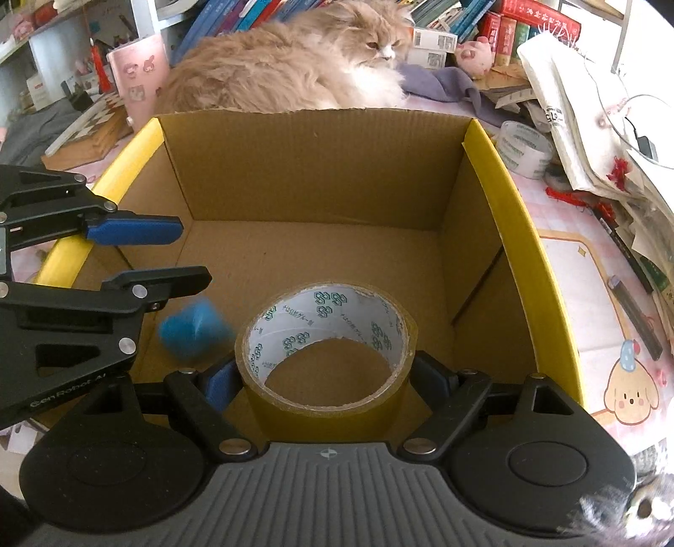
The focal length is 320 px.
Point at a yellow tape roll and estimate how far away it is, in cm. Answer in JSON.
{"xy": [316, 312], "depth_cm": 16.1}
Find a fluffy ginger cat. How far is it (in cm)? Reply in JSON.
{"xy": [335, 56], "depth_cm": 31.0}
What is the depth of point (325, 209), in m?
0.268
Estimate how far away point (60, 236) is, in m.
0.118
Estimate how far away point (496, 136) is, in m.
0.379
